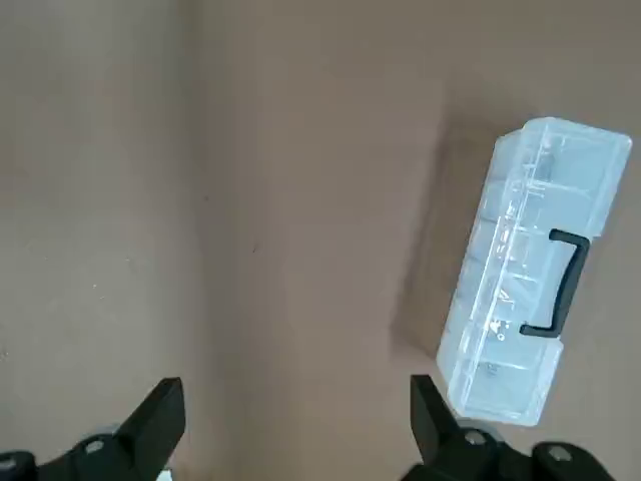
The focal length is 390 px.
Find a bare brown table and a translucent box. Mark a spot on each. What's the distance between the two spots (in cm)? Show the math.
Bare brown table: at (251, 200), depth ≈ 56.1 cm
Translucent box: at (530, 272), depth ≈ 46.0 cm
Gap across the image ≈ 36.2 cm
Depth gap = 56.1 - 46.0 = 10.1 cm
Total distance = sqrt(gap across the image^2 + depth gap^2) = sqrt(36.2^2 + 10.1^2) = 37.6 cm
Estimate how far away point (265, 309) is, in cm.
58.5
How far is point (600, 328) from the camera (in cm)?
56.5
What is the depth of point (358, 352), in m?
0.589
